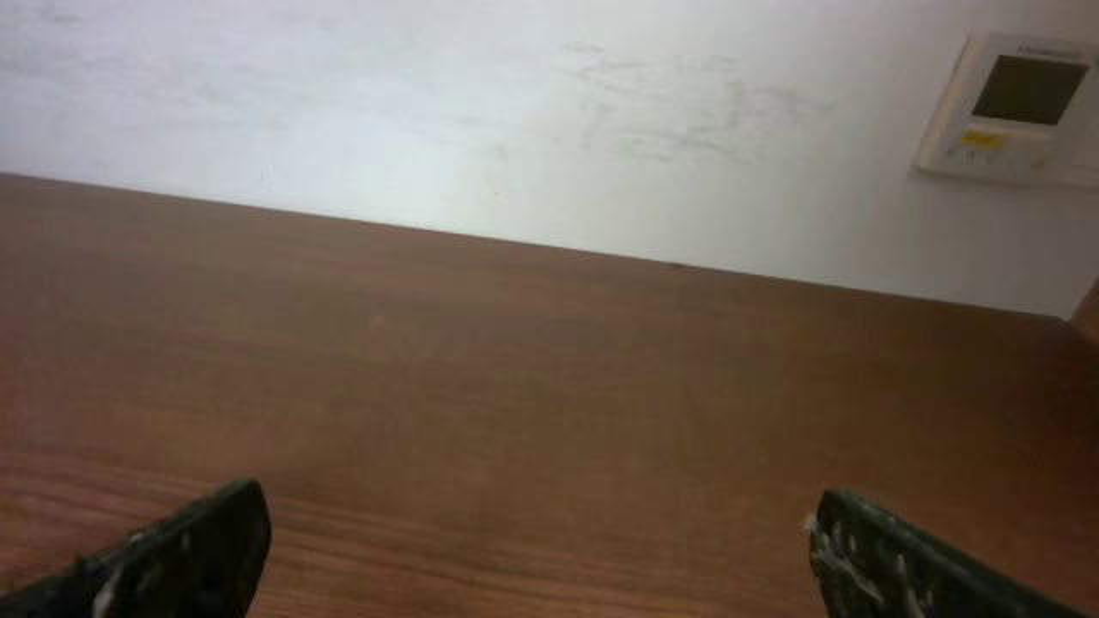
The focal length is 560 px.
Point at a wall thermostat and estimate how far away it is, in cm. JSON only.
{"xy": [1013, 107], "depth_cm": 51.8}
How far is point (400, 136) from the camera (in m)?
0.583
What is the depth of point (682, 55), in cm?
52.6
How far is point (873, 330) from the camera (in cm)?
54.2
